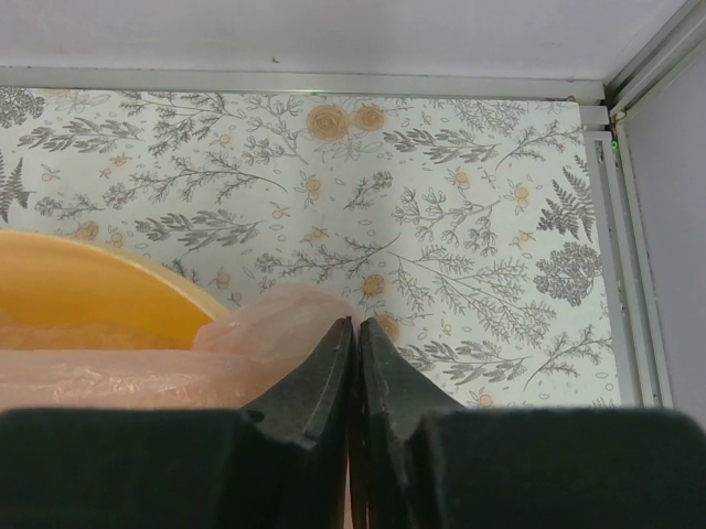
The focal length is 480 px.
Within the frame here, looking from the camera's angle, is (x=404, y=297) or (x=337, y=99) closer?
(x=404, y=297)

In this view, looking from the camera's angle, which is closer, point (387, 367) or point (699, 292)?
point (387, 367)

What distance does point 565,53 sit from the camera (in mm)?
462

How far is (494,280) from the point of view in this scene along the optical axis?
42.2 centimetres

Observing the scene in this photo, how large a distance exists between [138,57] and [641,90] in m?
0.49

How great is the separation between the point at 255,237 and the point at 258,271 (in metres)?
0.03

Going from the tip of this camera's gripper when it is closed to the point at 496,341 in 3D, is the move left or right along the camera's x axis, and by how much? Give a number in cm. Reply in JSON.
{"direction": "right", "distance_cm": 12.3}

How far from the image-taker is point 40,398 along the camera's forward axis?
0.464 feet

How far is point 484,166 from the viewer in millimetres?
452

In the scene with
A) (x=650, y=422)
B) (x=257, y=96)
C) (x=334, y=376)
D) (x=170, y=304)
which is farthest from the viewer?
(x=257, y=96)

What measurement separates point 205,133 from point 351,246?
0.567 ft

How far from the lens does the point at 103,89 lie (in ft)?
1.48

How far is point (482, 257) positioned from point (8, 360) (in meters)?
0.36

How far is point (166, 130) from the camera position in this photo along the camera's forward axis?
444mm

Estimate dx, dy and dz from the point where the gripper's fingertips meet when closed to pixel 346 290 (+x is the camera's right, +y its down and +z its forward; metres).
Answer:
(-0.006, 0.002, 0.264)

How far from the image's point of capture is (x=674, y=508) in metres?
0.03

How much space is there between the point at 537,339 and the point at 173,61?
0.43m

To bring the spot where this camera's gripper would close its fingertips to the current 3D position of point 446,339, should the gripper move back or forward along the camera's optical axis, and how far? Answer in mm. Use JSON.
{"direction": "forward", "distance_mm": 257}

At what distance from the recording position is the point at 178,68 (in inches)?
18.34

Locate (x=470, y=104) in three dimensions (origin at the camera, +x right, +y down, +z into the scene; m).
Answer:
(0.116, -0.158, 0.469)

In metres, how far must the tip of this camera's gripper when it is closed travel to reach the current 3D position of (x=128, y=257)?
0.08

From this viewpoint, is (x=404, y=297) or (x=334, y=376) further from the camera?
(x=404, y=297)

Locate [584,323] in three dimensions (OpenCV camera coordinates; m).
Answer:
(0.204, 0.052, 0.416)

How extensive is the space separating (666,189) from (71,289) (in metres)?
0.49

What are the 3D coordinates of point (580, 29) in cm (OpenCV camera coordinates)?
(20.7, -21.4, 43.0)

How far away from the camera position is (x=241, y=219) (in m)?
0.42

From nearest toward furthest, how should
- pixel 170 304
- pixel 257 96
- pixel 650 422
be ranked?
pixel 650 422 → pixel 170 304 → pixel 257 96
